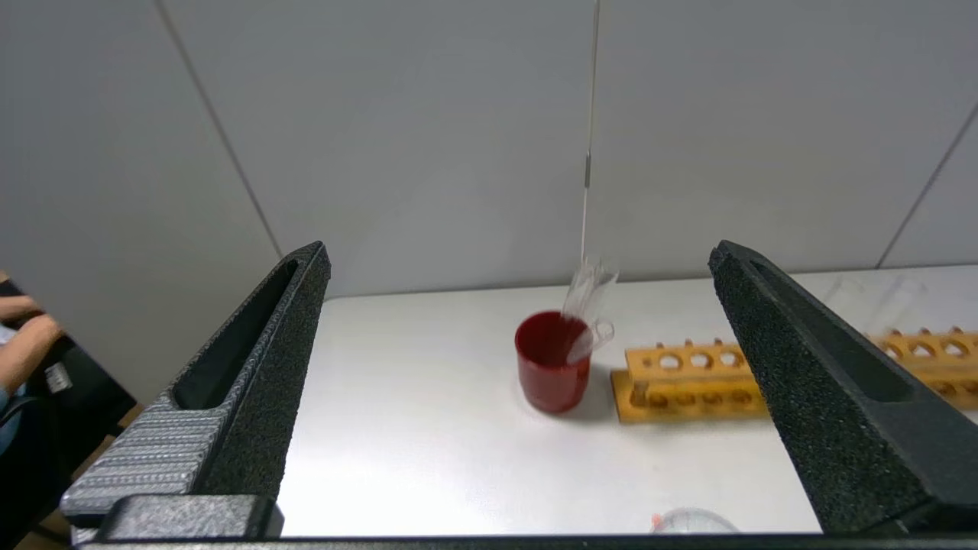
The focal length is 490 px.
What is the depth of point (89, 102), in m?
0.538
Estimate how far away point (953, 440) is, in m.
0.068
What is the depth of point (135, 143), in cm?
57.0
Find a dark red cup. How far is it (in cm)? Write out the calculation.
Location: (552, 379)
Edges: (550, 311), (556, 413)
Size in the image = √((556 - 550)² + (413 - 311)²) = 102 px
Actual size ≈ 11.1 cm
Distance from the camera = focal length · actual size / size in the image = 490 · 11.1 / 102 = 53.3 cm
